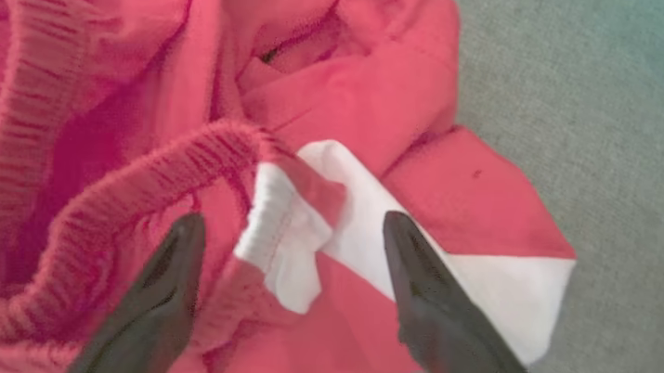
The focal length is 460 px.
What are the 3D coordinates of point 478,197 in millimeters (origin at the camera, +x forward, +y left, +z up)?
(140, -44, -3)

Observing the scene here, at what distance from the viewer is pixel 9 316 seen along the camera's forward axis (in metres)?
0.088

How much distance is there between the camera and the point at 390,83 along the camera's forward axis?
13.4 cm

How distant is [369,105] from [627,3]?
0.548ft

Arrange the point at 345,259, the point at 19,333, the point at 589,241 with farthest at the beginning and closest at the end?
the point at 589,241 > the point at 345,259 > the point at 19,333

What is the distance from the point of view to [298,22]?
0.487ft

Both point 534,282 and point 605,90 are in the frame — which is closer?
point 534,282

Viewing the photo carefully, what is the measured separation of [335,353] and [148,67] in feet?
0.320

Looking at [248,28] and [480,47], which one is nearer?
[248,28]

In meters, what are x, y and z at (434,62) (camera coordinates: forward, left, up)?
(0.134, -0.029, 0.036)

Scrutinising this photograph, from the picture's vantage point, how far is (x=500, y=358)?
0.071 m

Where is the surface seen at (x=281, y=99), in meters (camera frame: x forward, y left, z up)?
(0.138, 0.015, 0.026)

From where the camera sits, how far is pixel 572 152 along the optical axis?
0.655ft

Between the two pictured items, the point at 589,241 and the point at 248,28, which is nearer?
the point at 248,28

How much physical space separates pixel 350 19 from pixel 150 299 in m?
0.105

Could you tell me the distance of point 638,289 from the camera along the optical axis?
0.655 feet

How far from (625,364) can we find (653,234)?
57 millimetres

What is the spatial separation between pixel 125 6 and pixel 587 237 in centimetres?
19.2

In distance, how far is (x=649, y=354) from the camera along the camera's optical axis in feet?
0.644

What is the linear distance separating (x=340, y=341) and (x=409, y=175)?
53mm

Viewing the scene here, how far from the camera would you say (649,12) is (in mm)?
224

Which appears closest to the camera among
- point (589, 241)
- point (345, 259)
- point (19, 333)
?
point (19, 333)

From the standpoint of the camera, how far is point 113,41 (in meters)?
0.113
